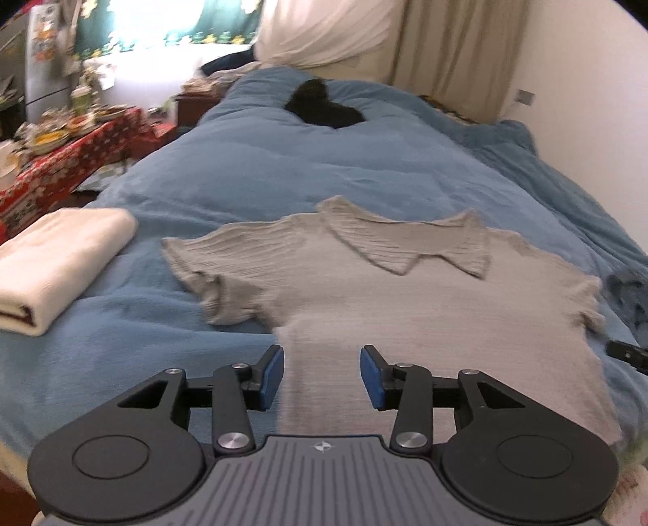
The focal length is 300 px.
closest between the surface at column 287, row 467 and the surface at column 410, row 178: surface at column 287, row 467
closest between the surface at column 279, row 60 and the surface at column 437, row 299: surface at column 437, row 299
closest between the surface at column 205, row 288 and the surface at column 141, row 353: surface at column 141, row 353
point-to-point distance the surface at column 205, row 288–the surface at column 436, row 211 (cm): 45
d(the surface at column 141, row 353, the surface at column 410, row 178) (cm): 65
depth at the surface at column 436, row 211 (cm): 55
